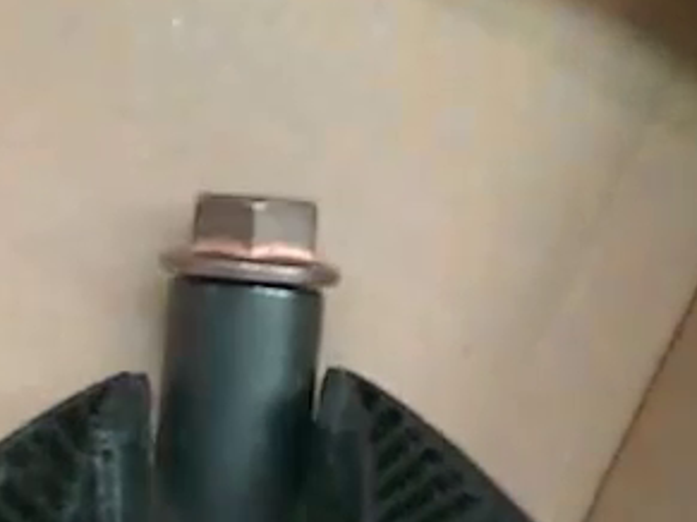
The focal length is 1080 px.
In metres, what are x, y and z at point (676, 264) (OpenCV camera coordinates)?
(0.043, 0.000, 0.149)

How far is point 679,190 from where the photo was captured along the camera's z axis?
15.0 cm

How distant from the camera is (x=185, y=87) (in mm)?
140

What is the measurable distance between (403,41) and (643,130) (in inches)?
1.35

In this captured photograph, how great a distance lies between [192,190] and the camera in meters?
0.140

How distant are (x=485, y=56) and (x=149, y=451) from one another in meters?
0.068

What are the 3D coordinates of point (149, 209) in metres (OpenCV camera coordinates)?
(-0.026, -0.007, 0.139)

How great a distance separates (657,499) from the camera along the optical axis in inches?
5.46

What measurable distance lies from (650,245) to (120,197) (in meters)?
0.070

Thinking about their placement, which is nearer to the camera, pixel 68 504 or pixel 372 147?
pixel 68 504

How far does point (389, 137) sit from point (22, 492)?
0.068 m

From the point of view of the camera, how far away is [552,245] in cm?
14.7

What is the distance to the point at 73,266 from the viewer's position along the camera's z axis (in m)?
0.138

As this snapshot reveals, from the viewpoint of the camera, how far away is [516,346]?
0.146 m

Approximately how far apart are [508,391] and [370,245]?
0.026 metres

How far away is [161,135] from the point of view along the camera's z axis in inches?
5.50

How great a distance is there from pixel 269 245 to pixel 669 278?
2.36 inches

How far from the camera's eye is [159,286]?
0.139 meters

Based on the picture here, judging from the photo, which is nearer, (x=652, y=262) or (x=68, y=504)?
(x=68, y=504)

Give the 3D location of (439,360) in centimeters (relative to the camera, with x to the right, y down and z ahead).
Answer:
(1.2, 1.3, 14.4)
